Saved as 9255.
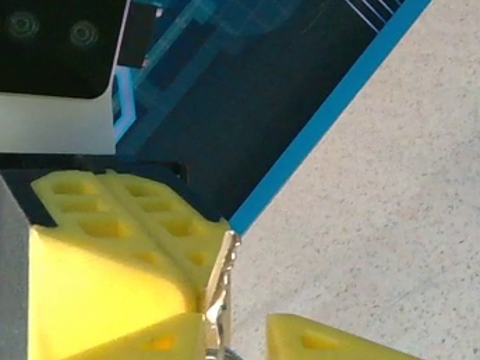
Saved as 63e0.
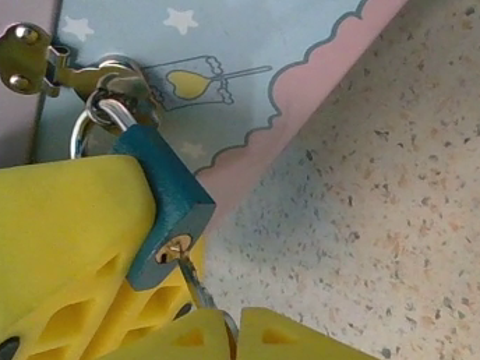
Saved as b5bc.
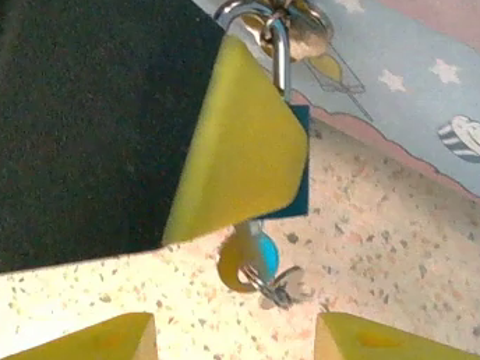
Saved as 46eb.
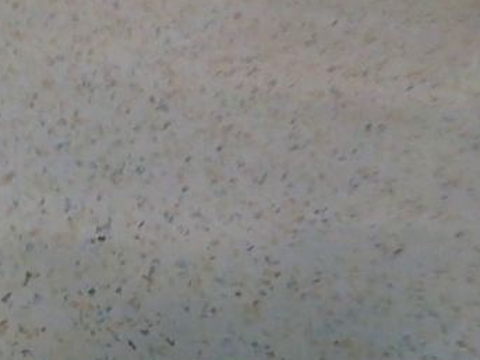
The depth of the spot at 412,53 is 0.29 meters.
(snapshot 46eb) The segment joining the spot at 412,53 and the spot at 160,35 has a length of 0.14 meters.
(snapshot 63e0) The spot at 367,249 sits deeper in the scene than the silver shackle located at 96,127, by 0.05 meters.
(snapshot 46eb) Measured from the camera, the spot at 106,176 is 0.21 meters away.
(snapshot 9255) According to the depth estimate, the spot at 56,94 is 0.16 meters from the camera.
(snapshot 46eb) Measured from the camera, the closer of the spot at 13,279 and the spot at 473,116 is the spot at 13,279.
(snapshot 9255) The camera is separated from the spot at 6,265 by 0.13 meters.
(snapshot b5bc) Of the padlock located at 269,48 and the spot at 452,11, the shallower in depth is the spot at 452,11.
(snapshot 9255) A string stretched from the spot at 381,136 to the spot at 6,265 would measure 0.57 meters.
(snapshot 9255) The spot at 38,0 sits 0.15 meters from the camera.
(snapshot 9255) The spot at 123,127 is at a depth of 0.75 meters.
